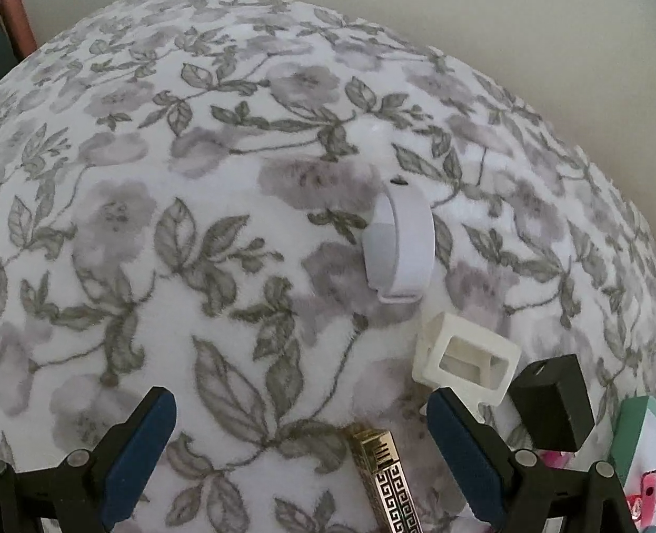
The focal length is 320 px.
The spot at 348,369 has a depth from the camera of 15.6 cm.
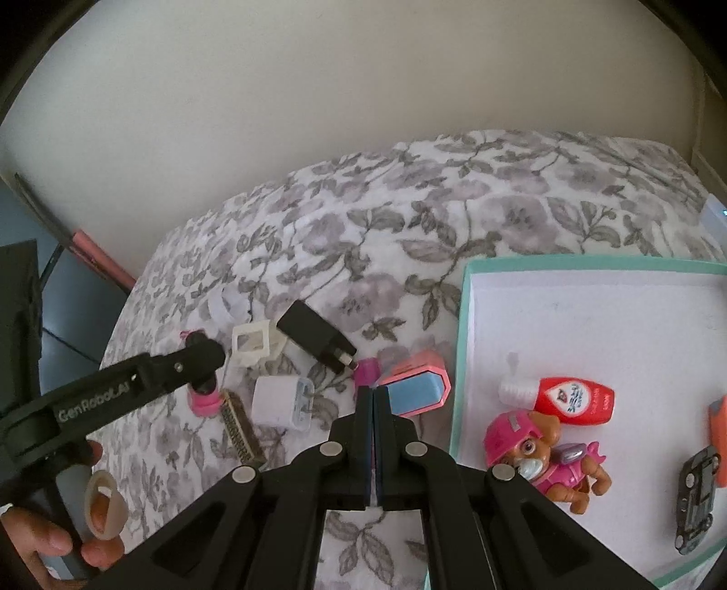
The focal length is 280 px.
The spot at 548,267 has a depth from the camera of 16.6 cm.
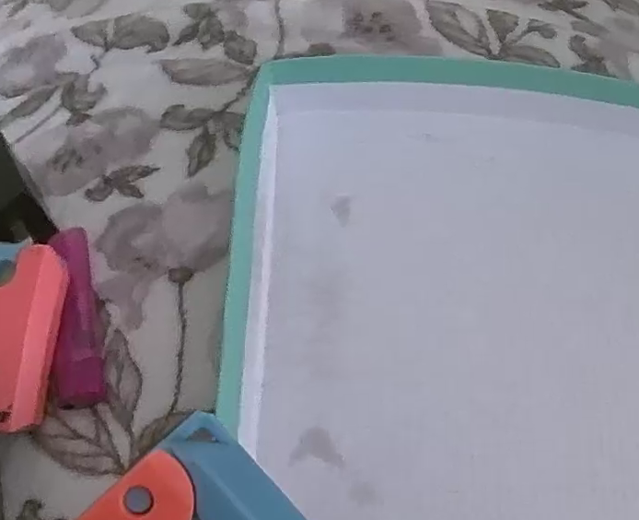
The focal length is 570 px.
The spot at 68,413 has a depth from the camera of 18.8 cm.
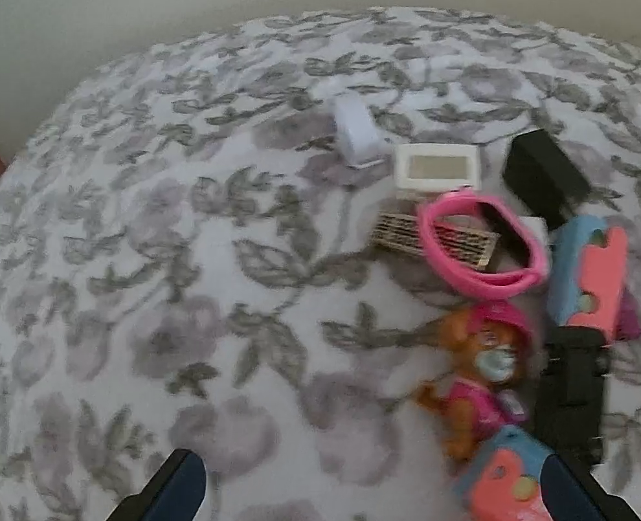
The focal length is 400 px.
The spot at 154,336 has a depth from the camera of 24.2 cm.
